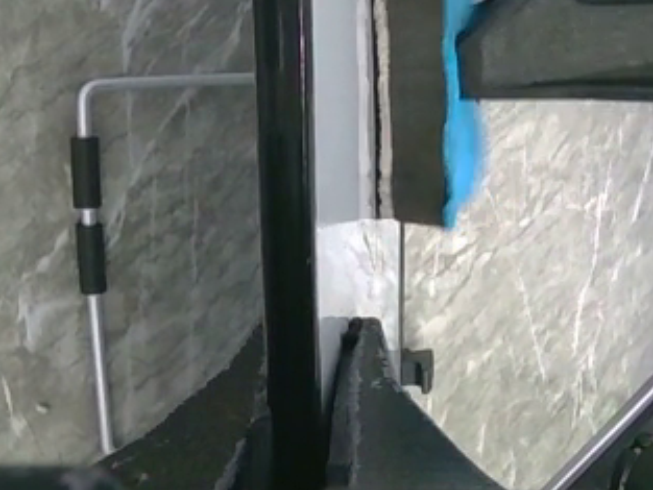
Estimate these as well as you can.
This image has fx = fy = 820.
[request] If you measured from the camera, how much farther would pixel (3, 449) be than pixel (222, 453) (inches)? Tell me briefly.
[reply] Measured from the camera, pixel (3, 449) sits behind pixel (222, 453) by 9.0 inches.
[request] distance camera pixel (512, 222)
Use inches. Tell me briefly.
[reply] The range from the camera to pixel (512, 222) is 18.8 inches.
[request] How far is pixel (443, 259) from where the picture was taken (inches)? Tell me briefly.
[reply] From where the picture was taken, pixel (443, 259) is about 17.5 inches away.
